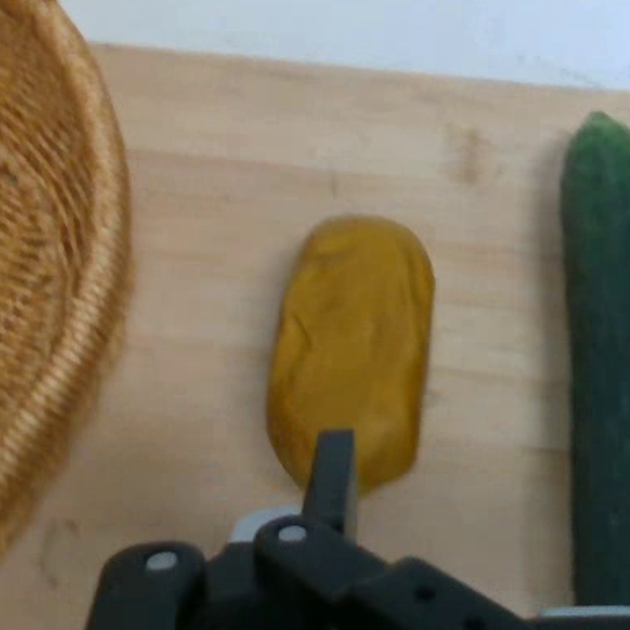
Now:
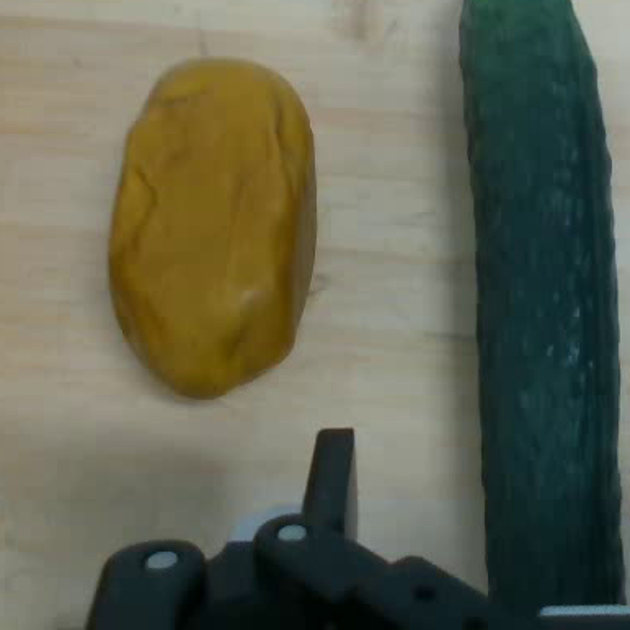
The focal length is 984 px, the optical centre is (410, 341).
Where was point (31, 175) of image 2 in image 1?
[189, 295]
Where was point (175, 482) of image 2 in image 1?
hidden
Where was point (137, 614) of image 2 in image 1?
on the gripper
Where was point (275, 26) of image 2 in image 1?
[396, 169]
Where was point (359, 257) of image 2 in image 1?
[466, 376]
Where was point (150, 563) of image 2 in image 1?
on the gripper
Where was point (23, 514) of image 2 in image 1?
hidden
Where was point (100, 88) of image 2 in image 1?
[247, 220]
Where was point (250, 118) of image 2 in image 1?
[387, 272]
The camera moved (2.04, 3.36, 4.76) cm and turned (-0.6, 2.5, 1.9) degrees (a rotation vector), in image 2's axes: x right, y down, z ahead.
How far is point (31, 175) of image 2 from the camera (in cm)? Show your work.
In image 1: (189, 295)
Lens distortion: small
Without the rotation = (189, 295) rotated by (0.6, -2.5, -1.9) degrees = (142, 292)
Parallax in y = 292 - 175 = 117 px
Pixels from centre = 292 - 341 = -49 px
Depth = (focal length * move down - pixels from centre * move ahead) / parallax = (984 * 3.36 - (-49) * 4.76) / 117 = (3306.24 - (-233.24)) / 117 = 3539.48 / 117 = 30.3 cm
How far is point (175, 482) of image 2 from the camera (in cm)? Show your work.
In image 1: hidden, so can't triangulate
Estimated depth: about 27.7 cm
